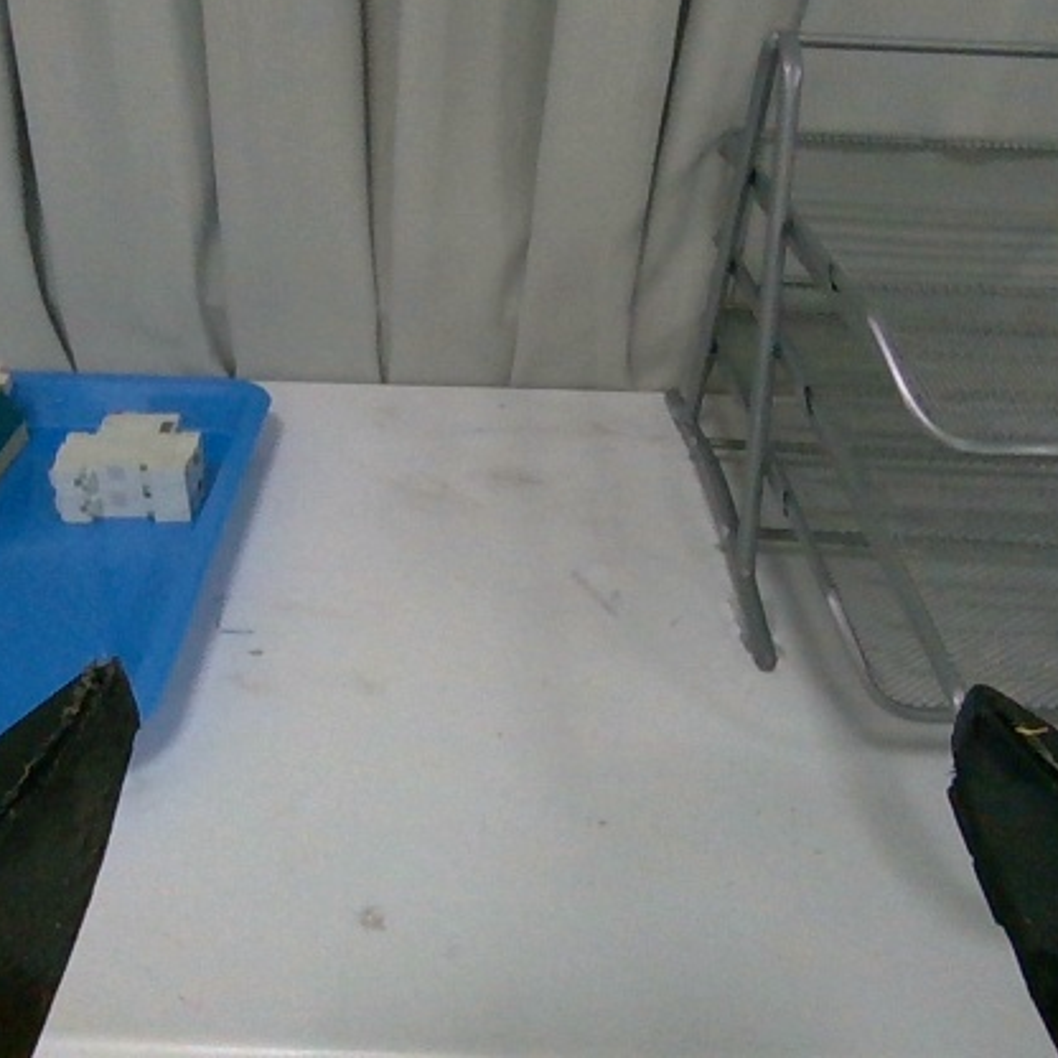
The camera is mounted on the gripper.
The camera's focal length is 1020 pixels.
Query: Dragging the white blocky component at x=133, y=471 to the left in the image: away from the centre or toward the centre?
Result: away from the centre
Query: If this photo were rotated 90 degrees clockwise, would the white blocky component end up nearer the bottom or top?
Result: top
